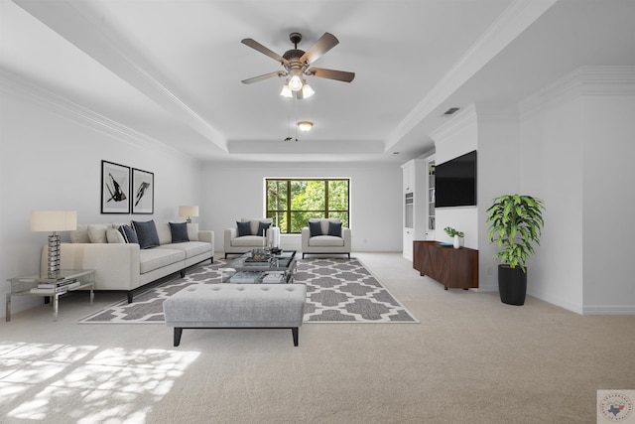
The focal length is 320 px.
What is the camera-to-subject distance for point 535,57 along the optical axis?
2.97 meters

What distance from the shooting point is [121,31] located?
291 centimetres

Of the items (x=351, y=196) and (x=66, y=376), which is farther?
(x=351, y=196)

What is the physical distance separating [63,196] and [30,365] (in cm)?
268

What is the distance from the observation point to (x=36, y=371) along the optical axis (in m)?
2.11

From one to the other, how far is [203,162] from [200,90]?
15.3 ft

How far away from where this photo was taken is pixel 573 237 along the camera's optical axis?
345 cm

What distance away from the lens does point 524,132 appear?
426 cm

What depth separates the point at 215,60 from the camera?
3.51 m

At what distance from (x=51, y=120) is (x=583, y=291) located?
6449 mm

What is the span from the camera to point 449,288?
14.7 feet

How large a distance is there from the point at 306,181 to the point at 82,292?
6.16m

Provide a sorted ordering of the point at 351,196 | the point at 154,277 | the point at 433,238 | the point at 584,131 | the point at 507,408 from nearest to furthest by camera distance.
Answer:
the point at 507,408
the point at 584,131
the point at 154,277
the point at 433,238
the point at 351,196

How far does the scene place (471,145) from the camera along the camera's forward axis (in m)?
4.54

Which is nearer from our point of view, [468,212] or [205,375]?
[205,375]

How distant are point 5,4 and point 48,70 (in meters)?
1.20

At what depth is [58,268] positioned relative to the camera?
3.38 metres

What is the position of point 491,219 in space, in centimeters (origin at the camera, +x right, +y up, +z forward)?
(213, -10, 386)

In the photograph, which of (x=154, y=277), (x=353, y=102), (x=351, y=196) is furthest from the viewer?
(x=351, y=196)

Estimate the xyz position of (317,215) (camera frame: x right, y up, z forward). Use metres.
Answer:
(0.01, -0.12, 9.30)

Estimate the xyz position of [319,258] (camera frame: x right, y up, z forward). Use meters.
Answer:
(0.06, -1.09, 7.37)

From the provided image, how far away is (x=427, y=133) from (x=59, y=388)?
19.1 feet
